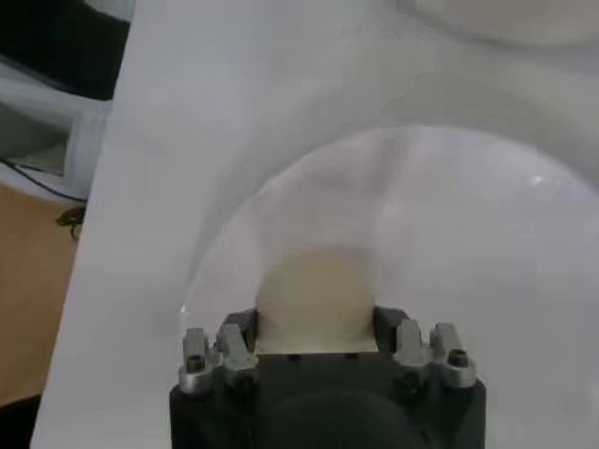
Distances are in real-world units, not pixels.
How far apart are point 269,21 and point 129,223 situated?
17.3 centimetres

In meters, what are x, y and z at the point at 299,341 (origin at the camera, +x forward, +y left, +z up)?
(0.225, 0.000, -0.066)

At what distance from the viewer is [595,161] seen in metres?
0.276

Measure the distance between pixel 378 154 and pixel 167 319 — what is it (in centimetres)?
17.8

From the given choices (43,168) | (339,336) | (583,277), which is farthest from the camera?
(43,168)

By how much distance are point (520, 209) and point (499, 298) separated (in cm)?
6.1

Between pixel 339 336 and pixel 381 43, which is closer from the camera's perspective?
pixel 339 336

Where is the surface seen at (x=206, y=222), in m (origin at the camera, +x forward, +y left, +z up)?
(0.278, 0.064, 0.001)

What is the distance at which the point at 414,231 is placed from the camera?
0.876 feet

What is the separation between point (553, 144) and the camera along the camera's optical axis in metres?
0.277

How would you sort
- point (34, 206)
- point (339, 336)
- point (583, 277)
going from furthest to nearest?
point (34, 206) → point (583, 277) → point (339, 336)

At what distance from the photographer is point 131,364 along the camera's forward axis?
0.888 feet

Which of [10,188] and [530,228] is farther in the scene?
[10,188]

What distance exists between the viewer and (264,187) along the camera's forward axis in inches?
9.89

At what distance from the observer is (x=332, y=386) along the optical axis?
14.3 centimetres

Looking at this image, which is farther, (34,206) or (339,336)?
(34,206)

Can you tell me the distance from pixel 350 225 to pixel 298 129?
76 mm

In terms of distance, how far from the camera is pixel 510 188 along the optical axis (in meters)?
0.260

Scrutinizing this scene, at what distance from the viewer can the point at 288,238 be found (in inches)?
10.26

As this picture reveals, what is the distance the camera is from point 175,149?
0.282 metres

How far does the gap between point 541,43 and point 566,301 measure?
177 mm

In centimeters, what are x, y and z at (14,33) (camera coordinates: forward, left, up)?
(67.7, 47.7, 31.8)

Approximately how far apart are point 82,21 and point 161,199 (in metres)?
0.669
